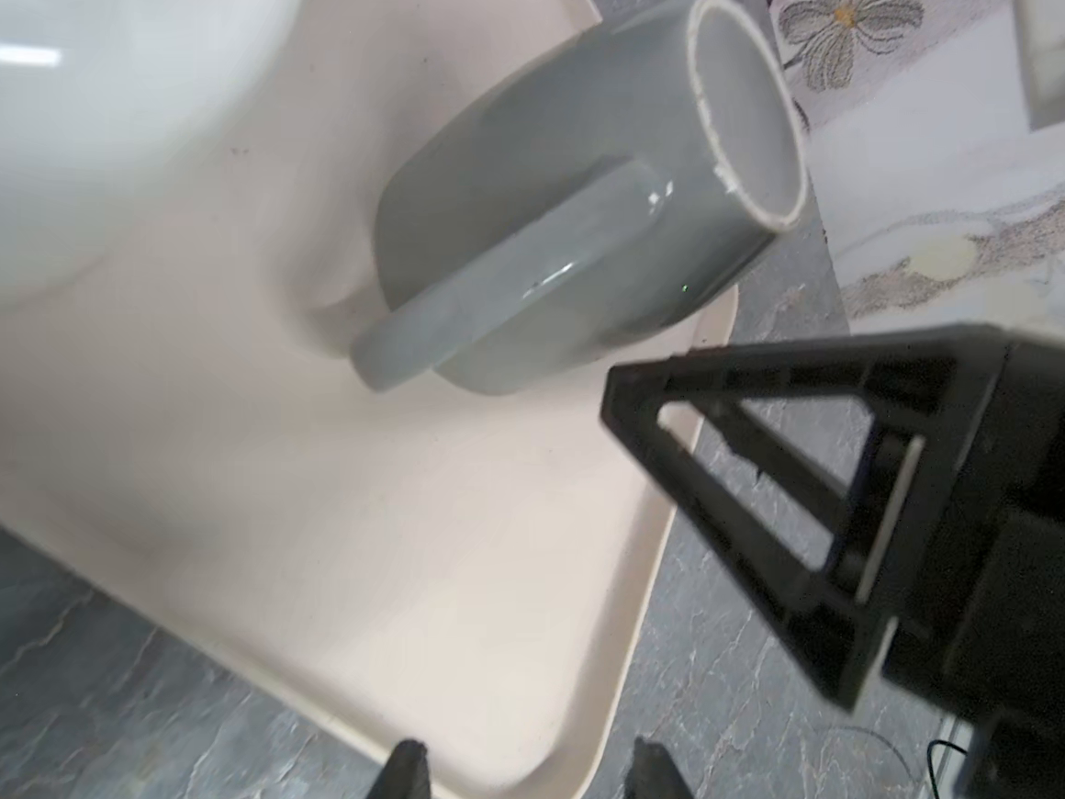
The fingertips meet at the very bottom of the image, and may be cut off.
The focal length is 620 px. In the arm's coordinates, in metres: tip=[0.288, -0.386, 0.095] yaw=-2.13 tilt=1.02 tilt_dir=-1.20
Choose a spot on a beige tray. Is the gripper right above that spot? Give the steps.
Beige tray: at (402, 552)
Going straight down, the gripper lands at: (325, 716)
Gap right in the picture: about 0.024 m
Gap up in the picture: about 0.036 m
Picture right, in the arm's axes = (cos(yaw), sin(yaw)) = (cos(-2.13), sin(-2.13)) = (-0.531, -0.848)
Picture up, in the arm's axes = (-sin(yaw), cos(yaw)) = (0.848, -0.531)
Move = gap right * picture right + gap up * picture up = 0.024 * (-0.531, -0.848) + 0.036 * (0.848, -0.531) = (0.018, -0.039) m
New position = tip + move = (0.288, -0.386) + (0.018, -0.039) = (0.306, -0.425) m
Length of the move = sqrt(0.018^2 + (-0.039)^2) = 0.043 m
Lined up (within 0.02 m)? 0.043 >= 0.02, so no
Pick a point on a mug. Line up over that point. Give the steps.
Mug: at (592, 200)
Going straight down, the gripper lands at: (325, 716)
Gap right in the picture: about 0.011 m
Gap up in the picture: about 0.097 m
Picture right, in the arm's axes = (cos(yaw), sin(yaw)) = (cos(-2.13), sin(-2.13)) = (-0.531, -0.848)
Picture up, in the arm's axes = (-sin(yaw), cos(yaw)) = (0.848, -0.531)
Move = gap right * picture right + gap up * picture up = 0.011 * (-0.531, -0.848) + 0.097 * (0.848, -0.531) = (0.076, -0.061) m
New position = tip + move = (0.288, -0.386) + (0.076, -0.061) = (0.364, -0.447) m
Length of the move = sqrt(0.076^2 + (-0.061)^2) = 0.097 m
Lined up before the move (within 0.02 m)? 0.097 >= 0.02, so no
